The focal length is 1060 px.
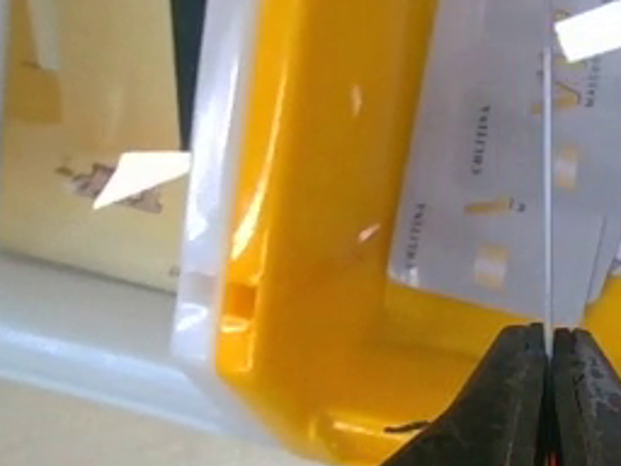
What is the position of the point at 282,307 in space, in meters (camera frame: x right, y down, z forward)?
(-0.005, 0.016, 0.233)

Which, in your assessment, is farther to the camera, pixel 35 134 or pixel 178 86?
pixel 35 134

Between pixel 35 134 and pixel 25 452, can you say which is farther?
pixel 25 452

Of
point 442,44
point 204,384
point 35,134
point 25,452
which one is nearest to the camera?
point 204,384

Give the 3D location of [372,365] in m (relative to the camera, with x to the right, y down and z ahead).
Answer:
(0.017, 0.034, 0.280)

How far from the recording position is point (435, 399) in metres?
0.267

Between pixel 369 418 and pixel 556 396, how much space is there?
0.148 metres

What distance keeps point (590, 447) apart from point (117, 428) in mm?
263

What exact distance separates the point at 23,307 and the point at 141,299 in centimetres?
3.0

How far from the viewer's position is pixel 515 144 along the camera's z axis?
0.270m

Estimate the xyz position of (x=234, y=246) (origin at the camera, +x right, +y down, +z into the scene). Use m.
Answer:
(-0.014, 0.002, 0.222)

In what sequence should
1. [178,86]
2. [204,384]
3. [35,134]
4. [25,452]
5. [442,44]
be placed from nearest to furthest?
[204,384]
[442,44]
[178,86]
[35,134]
[25,452]

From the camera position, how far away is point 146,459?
1.114 feet

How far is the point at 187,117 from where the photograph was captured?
304 mm

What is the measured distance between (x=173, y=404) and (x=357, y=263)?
0.193 feet

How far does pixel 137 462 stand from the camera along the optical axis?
0.341 metres

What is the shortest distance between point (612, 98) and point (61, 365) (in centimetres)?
15.5

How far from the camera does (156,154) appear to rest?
0.309 metres

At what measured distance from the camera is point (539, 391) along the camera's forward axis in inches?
4.44

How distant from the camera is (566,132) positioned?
0.263 m

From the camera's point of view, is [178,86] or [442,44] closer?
[442,44]

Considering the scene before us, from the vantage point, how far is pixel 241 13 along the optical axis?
212 millimetres

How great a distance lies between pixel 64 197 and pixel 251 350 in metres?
0.118
